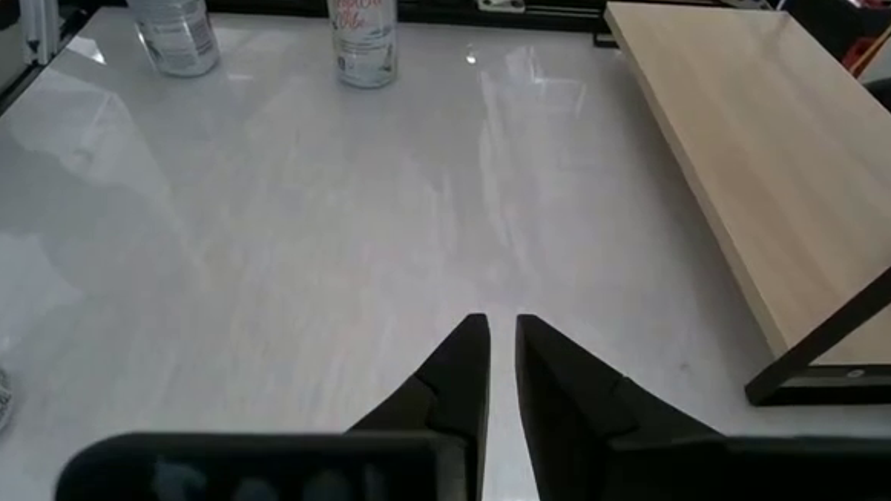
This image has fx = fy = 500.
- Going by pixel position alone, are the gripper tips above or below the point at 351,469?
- above
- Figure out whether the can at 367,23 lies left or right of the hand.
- left
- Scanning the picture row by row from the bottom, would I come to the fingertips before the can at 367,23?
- yes
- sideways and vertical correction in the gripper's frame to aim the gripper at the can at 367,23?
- 3.3 inches to the left / 3.5 inches up
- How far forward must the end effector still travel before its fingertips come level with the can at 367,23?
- 13.5 inches
